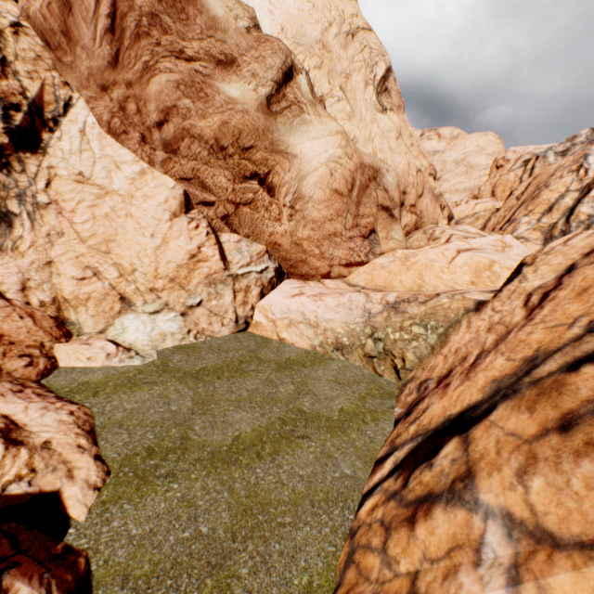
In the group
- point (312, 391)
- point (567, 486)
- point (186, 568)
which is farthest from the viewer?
point (312, 391)

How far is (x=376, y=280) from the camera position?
14.5 m

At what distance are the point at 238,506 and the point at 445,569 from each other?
334cm

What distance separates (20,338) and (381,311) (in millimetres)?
10774

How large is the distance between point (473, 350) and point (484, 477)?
4109 mm

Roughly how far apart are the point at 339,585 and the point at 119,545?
10.6 ft

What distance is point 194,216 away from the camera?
12742mm

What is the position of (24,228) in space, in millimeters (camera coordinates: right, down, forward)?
(-9587, -2401, 10453)

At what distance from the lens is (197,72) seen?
1205cm

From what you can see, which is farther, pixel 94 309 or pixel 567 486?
pixel 94 309

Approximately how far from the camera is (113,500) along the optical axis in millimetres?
4867

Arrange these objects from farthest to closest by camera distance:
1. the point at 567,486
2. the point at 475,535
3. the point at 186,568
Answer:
the point at 186,568 > the point at 475,535 > the point at 567,486

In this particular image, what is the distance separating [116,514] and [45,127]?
1384 cm

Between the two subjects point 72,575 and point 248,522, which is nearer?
point 72,575

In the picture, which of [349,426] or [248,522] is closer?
[248,522]

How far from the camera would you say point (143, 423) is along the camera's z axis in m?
6.56

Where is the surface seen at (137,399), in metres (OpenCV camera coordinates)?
(-3.89, 2.50, 7.25)

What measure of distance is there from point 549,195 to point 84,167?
28.7 meters

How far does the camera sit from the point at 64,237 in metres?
10.5

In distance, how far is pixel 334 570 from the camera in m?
4.53

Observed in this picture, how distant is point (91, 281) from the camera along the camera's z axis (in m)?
10.1

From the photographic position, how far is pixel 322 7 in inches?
740

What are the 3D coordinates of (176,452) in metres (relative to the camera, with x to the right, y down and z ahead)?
(-2.43, 3.15, 6.01)
